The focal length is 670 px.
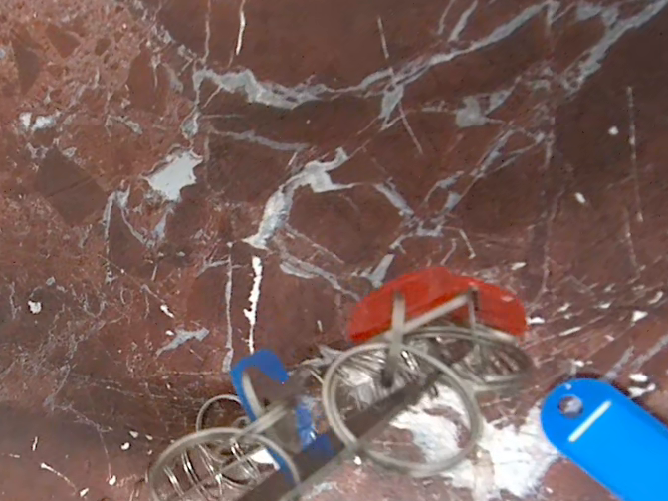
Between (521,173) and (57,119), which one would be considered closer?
(521,173)

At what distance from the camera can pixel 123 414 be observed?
0.25 meters

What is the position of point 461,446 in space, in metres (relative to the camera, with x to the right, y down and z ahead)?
(0.036, 0.058, 0.234)

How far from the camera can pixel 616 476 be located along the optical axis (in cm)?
22.5

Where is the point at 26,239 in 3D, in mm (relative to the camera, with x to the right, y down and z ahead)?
(-125, -5, 257)

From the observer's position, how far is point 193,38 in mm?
248

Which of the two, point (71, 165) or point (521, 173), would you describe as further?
point (71, 165)

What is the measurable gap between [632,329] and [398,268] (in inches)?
2.46

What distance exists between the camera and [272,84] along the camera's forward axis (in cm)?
24.4

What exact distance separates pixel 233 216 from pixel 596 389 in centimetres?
11.8

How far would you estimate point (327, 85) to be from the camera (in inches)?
9.49

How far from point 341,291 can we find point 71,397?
0.11 meters

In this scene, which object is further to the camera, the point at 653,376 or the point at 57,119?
the point at 57,119

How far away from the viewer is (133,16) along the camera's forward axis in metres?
0.25

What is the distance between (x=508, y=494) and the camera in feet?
0.76

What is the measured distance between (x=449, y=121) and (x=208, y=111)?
7.8 centimetres

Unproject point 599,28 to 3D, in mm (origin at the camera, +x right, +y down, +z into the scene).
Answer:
(68, -58, 231)

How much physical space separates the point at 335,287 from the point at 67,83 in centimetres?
12.9

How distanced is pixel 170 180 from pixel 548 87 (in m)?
0.12

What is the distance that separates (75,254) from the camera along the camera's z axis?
0.832ft

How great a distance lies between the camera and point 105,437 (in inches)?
9.85
